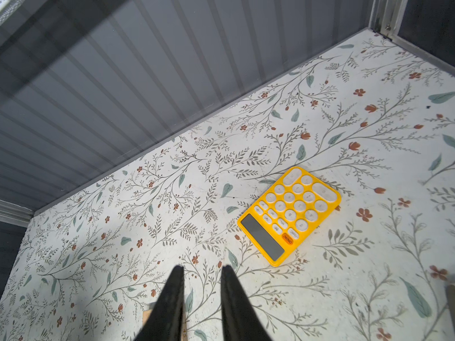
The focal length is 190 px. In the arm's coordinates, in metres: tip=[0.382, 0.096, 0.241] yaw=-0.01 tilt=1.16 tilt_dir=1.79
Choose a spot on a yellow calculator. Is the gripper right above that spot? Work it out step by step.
Yellow calculator: pixel (298, 201)
Going straight down, the gripper lands at: (277, 300)
Gap right in the picture ≈ 0.061 m
Gap up in the picture ≈ 0.116 m
Picture right, in the arm's axes = (cos(yaw), sin(yaw)) = (cos(-0.01), sin(-0.01)) = (1.000, -0.010)
Picture up, in the arm's axes = (-sin(yaw), cos(yaw)) = (0.010, 1.000)
Move = gap right × picture right + gap up × picture up = 0.061 × (1.000, -0.010) + 0.116 × (0.010, 1.000) = (0.062, 0.115) m
Goal = tip + move = (0.382, 0.096) + (0.062, 0.115) = (0.444, 0.211) m
Distance to move = √(0.062² + 0.115²) = 0.131 m
Lined up (within 0.02 m)? 0.131 ≥ 0.02, so no
